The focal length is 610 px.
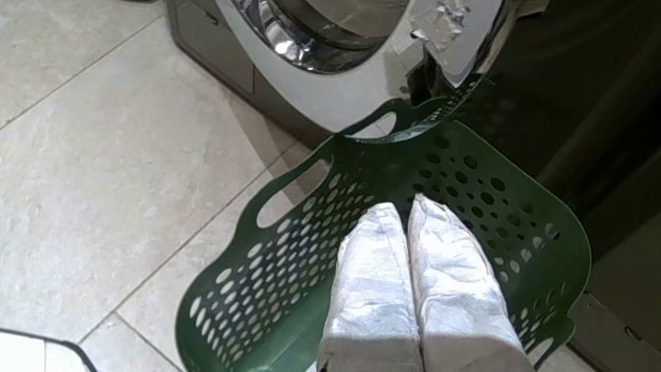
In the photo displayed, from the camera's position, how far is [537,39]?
1.992ft

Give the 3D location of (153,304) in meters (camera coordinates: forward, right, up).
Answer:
(0.849, -0.247, -0.166)

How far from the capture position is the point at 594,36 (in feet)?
1.87

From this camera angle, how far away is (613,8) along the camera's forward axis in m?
0.54

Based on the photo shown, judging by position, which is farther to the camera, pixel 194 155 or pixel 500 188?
pixel 194 155

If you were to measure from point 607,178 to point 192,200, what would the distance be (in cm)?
58.3

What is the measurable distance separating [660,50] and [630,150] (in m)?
0.13

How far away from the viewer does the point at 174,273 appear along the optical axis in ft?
2.87

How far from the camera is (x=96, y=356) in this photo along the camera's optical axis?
80.5 cm

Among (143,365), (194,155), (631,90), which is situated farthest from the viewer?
(194,155)

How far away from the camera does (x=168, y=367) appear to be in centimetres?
80.8

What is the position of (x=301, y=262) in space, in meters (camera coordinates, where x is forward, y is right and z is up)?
(0.751, -0.035, -0.096)

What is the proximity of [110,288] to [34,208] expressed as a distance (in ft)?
0.56

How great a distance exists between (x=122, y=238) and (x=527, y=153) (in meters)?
0.57

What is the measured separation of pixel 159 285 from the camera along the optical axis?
86.2 cm

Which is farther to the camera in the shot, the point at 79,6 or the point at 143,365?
the point at 79,6

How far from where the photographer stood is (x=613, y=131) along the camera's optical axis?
0.63 meters

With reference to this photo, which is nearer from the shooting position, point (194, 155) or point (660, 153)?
point (660, 153)

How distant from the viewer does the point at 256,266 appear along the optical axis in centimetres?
64.6

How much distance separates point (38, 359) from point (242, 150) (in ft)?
1.64

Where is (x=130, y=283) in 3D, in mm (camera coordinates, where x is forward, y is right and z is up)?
(859, -281, -139)

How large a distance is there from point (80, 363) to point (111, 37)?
67.2cm

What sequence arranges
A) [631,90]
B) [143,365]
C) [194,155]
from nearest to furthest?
[631,90] → [143,365] → [194,155]
